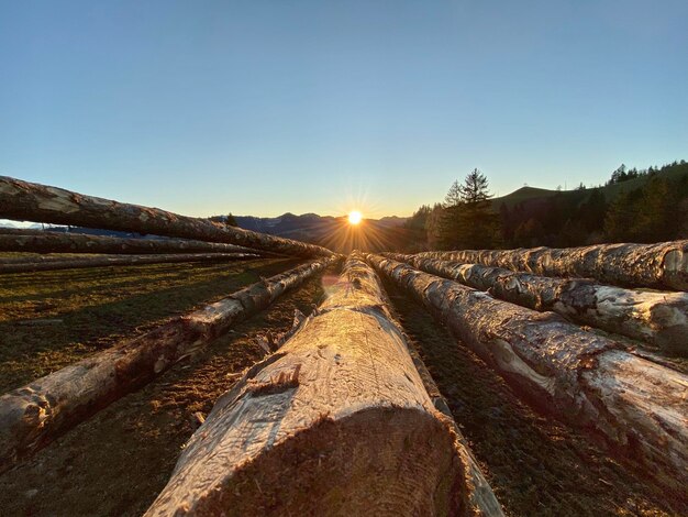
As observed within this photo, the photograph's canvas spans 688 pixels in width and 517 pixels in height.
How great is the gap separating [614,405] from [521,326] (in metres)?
0.92

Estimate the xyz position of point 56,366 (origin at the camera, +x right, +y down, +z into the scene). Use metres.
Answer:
(-2.36, 0.89, 2.61)

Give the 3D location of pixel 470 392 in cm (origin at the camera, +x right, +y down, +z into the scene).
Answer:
(109, 115, 274)

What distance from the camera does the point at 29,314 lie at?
3775mm

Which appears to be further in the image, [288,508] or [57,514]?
[57,514]

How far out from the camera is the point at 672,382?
5.31ft

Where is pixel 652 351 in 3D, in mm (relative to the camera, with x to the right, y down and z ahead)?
(2994, 902, 3090)

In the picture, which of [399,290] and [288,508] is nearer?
[288,508]

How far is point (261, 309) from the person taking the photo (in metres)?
5.05

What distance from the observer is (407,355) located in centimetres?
216

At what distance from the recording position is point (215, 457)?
0.98 meters

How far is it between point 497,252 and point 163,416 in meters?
8.30

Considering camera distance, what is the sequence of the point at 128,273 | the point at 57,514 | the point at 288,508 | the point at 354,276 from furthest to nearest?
the point at 128,273
the point at 354,276
the point at 57,514
the point at 288,508

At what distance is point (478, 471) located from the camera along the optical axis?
143 cm

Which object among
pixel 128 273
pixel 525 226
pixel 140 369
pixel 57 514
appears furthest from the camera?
pixel 525 226

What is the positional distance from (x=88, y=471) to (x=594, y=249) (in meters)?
6.27

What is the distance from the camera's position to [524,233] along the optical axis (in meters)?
40.0

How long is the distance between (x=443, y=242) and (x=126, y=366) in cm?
2935

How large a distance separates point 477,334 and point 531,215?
55.6m

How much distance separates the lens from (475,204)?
2809 centimetres

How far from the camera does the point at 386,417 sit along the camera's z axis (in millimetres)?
1081

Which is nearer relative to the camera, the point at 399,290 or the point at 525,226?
the point at 399,290

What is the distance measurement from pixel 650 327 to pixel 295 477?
11.6 feet
